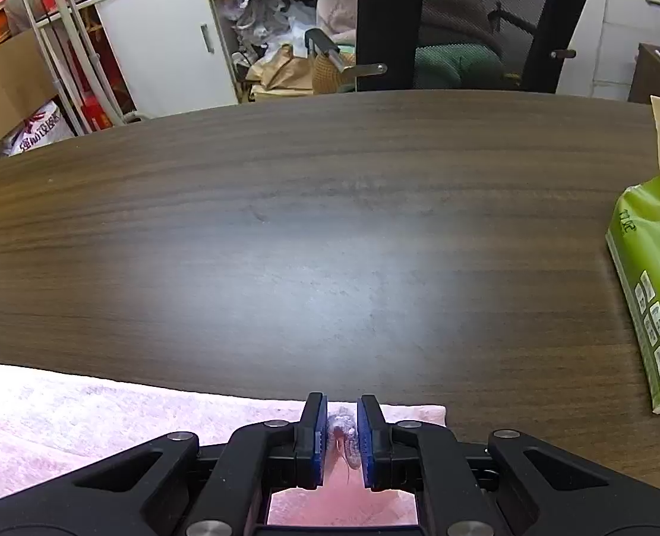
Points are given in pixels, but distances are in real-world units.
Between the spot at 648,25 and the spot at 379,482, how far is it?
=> about 1.640 m
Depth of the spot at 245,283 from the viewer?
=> about 0.293 m
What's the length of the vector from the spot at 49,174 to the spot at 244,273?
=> about 0.340 m
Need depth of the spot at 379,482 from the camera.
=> about 0.090 m
